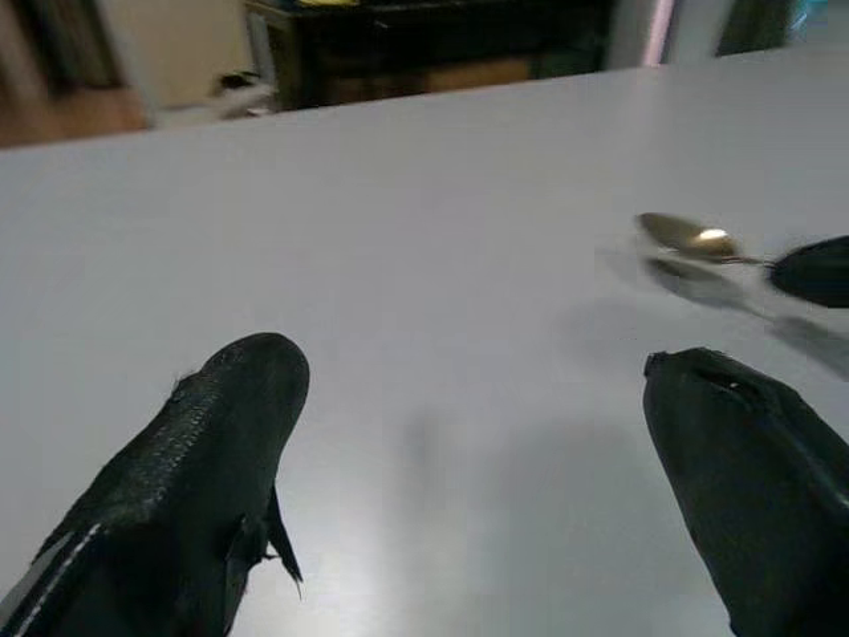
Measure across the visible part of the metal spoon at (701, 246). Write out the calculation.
Real size ≈ 2.0 cm
Opposite edges: (698, 259), (707, 227)
Apparent size = √((707 - 698)² + (259 - 227)²) = 33 px
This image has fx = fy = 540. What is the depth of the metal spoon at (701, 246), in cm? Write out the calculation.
Depth = focal length · real size / apparent size = 540 · 2.0 / 33 = 32.7 cm
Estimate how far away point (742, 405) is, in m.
0.075
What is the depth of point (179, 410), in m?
0.070
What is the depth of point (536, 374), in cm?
24.7
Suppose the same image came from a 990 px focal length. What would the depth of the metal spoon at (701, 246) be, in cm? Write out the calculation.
Depth = focal length · real size / apparent size = 990 · 2.0 / 33 = 60.0 cm
